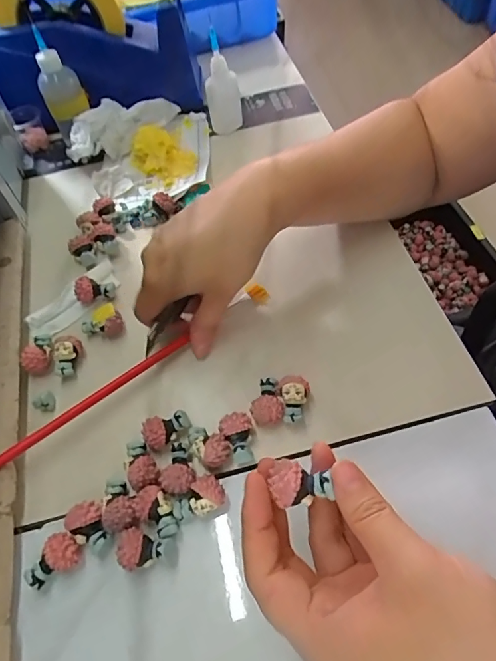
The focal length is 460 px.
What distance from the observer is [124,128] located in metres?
0.46

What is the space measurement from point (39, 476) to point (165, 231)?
0.17 metres

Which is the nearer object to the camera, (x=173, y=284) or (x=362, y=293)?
(x=173, y=284)

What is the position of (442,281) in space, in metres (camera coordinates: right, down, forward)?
(0.402, -0.101, 0.955)

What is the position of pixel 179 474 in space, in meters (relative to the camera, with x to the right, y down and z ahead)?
(-0.039, 0.081, 0.261)

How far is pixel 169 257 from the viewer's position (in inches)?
10.93

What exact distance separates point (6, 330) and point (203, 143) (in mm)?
259

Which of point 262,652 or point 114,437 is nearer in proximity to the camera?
point 262,652

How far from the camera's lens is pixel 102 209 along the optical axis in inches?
15.83

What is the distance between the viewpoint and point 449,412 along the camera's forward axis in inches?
11.20

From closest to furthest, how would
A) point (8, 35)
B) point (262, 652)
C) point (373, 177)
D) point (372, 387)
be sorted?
1. point (262, 652)
2. point (372, 387)
3. point (373, 177)
4. point (8, 35)

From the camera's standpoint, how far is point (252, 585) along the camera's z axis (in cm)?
17.8

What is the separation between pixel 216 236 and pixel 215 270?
21mm

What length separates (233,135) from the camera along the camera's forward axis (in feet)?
1.55

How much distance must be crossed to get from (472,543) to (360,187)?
9.04 inches

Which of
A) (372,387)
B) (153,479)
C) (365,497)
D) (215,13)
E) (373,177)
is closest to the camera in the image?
(365,497)

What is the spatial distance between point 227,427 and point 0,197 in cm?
28.1

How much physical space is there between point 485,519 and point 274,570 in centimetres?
13.5

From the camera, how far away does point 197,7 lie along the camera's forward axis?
53.2cm

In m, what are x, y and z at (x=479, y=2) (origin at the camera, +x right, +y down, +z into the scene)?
(1.136, -1.605, 2.266)

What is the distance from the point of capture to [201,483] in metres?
0.25

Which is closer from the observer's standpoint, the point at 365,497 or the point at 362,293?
the point at 365,497

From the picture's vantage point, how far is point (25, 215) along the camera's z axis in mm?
426
